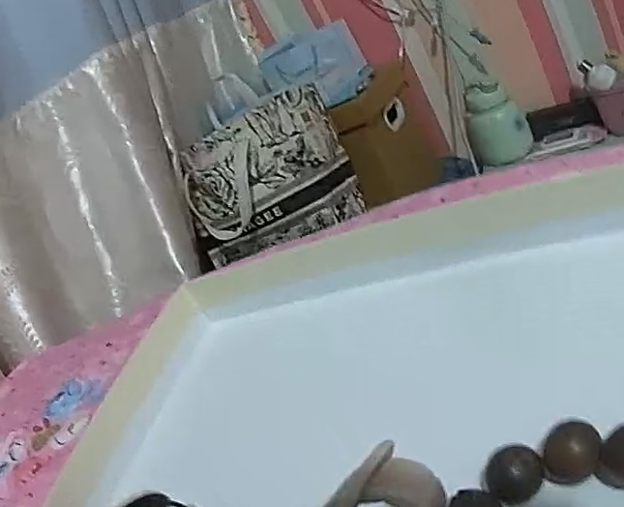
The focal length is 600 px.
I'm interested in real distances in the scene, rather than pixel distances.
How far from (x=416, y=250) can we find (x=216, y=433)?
137 mm

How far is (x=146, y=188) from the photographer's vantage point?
76.2cm

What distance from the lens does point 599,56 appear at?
1010 millimetres

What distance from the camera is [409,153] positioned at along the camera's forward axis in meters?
1.099

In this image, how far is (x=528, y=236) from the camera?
26.8 cm

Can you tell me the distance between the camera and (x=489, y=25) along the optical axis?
41.56 inches

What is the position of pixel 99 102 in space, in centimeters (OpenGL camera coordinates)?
(-27.9, 20.1, -72.5)

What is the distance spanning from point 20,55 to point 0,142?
0.396ft

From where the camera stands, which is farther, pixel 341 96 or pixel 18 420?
pixel 341 96

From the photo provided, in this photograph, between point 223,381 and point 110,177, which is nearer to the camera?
point 223,381

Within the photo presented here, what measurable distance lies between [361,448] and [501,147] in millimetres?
979

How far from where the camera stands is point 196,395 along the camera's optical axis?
329 millimetres

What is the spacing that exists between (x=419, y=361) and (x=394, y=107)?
89.3 cm

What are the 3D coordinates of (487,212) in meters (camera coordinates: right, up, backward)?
(0.082, 0.021, -0.274)

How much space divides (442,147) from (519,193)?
3.220ft

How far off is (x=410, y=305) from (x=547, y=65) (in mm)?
950

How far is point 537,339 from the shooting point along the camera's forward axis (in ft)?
0.730

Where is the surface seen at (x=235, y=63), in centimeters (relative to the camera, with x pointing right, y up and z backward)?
(-16.9, 39.7, -120.0)

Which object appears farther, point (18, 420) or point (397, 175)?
point (397, 175)

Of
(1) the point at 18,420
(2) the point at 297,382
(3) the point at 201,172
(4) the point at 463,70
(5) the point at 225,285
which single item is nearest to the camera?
(2) the point at 297,382

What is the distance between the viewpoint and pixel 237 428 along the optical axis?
0.928 feet

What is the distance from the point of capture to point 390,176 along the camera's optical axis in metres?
1.023

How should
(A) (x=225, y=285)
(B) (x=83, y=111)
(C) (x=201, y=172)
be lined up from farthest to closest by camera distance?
1. (C) (x=201, y=172)
2. (B) (x=83, y=111)
3. (A) (x=225, y=285)
